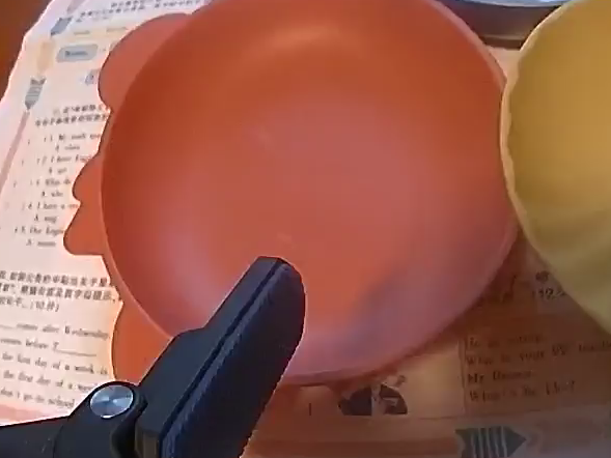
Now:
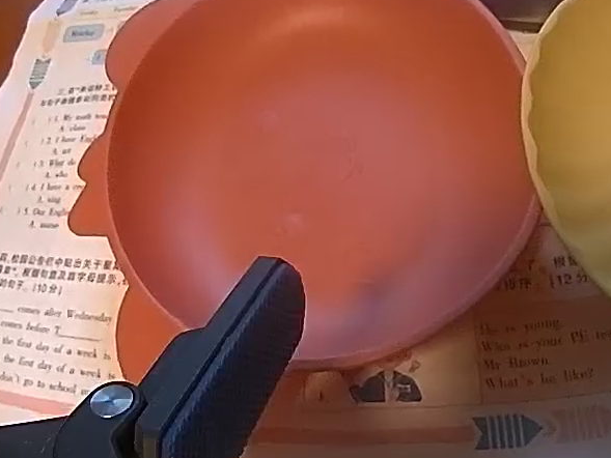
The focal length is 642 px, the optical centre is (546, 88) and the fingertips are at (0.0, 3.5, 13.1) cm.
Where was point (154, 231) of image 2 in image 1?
[148, 249]
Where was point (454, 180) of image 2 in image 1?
[436, 199]
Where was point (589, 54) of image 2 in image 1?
[569, 71]
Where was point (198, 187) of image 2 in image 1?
[190, 205]
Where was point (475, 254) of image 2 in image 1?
[456, 271]
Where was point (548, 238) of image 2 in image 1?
[529, 255]
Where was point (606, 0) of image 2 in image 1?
[586, 18]
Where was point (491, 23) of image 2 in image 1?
[472, 42]
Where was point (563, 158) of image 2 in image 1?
[542, 175]
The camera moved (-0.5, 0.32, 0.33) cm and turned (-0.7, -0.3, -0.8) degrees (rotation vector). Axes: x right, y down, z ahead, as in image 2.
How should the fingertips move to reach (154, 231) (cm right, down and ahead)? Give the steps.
In image 1: (148, 249)
Lens distortion: too large to triangulate
Estimated depth ≈ 15.6 cm
Right of the camera ≈ -11.2 cm
Down from the camera ≈ 4.1 cm
From the fingertips = (right, down, depth) - fingertips = (-11.2, 4.1, 15.6) - (0.0, 3.5, 13.1) = (-11.2, 0.6, 2.5) cm
Between the fingers? no
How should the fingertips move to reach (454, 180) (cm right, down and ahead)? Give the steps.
In image 1: (436, 199)
Lens distortion: too large to triangulate
Estimated depth ≈ 18.3 cm
Right of the camera = (x - centre x) * depth / focal length = (454 - 546) * 18.3 / 642 = -2.6 cm
Down from the camera = (y - centre y) * depth / focal length = (180 - 88) * 18.3 / 642 = 2.6 cm
From the fingertips = (right, down, depth) - fingertips = (-2.6, 2.6, 18.3) - (0.0, 3.5, 13.1) = (-2.6, -0.9, 5.2) cm
Between the fingers? no
